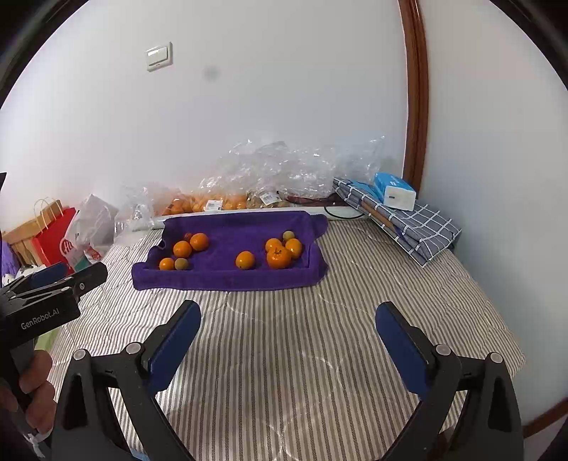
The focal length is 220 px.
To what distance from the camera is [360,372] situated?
23.5cm

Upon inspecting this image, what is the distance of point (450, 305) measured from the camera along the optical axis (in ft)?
0.99

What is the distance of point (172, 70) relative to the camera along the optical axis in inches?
17.19

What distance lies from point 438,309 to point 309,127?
57.9 centimetres

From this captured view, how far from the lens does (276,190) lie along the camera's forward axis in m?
0.61

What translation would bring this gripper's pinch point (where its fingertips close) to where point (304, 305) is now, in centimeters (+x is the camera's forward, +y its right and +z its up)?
(20.5, 2.4, -6.6)

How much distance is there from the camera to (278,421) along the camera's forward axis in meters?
0.19

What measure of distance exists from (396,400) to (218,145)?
72.2 centimetres

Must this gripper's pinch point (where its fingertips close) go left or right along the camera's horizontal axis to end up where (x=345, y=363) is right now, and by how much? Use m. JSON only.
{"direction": "right", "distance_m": 0.075}

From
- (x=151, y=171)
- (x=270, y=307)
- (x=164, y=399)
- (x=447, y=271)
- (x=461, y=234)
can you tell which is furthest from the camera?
(x=151, y=171)

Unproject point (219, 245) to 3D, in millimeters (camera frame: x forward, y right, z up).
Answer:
(466, -150, -11)

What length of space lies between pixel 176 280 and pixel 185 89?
1.794 feet

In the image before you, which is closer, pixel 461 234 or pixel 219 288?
pixel 219 288

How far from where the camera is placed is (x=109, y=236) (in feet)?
1.89

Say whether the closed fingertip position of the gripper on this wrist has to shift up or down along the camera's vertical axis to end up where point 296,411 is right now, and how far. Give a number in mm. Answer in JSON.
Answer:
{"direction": "down", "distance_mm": 162}

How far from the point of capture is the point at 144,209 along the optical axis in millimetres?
485

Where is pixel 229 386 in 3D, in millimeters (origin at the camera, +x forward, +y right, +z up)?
(224, -74, -183)

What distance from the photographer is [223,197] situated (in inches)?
23.51

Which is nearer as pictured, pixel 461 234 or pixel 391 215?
pixel 391 215

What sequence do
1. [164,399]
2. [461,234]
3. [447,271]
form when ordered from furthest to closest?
[461,234]
[447,271]
[164,399]

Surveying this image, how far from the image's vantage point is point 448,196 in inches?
20.01

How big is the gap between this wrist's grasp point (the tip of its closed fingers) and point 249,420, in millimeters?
187

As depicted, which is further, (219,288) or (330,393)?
(219,288)

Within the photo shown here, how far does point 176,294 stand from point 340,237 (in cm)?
36.7

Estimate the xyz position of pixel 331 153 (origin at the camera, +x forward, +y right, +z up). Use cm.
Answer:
(58.6, 12.5, 25.3)

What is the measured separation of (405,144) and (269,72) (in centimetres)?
50.4

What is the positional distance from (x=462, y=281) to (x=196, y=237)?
576 millimetres
